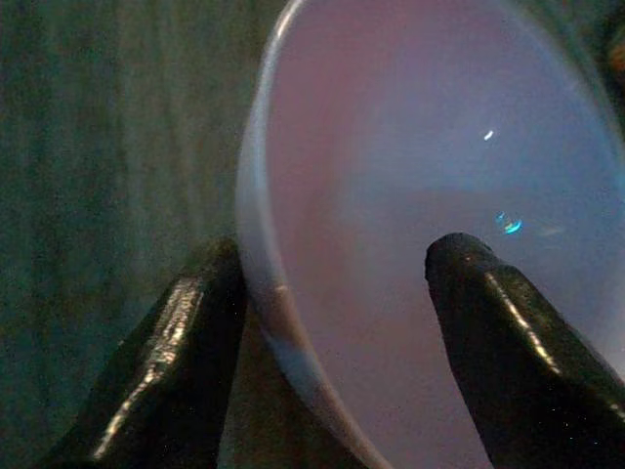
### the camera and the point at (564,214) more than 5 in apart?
yes

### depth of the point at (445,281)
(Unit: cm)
8.9 cm

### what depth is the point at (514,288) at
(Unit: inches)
2.7 in

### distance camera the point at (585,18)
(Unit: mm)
247 mm

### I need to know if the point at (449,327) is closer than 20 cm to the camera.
yes

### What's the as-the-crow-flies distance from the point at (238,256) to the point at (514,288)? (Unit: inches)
2.1 in

